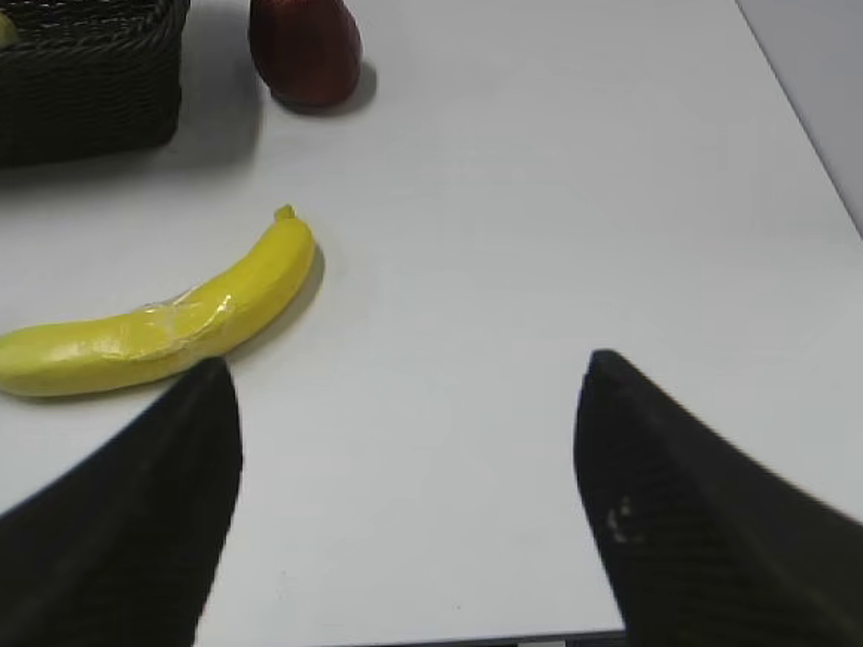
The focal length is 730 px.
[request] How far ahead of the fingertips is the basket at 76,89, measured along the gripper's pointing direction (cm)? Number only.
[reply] 34
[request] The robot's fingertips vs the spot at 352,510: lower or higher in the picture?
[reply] higher
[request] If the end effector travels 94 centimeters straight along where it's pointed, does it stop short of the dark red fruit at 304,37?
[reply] no
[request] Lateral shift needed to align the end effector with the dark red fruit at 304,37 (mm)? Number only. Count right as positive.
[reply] -64
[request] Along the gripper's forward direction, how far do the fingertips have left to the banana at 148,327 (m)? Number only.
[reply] 0.23
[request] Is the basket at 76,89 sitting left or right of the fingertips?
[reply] left
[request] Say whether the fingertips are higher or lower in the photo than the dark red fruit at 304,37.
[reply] lower
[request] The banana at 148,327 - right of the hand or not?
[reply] no
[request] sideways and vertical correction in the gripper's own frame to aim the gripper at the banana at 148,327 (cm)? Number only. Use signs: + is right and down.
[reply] (-13, 11)
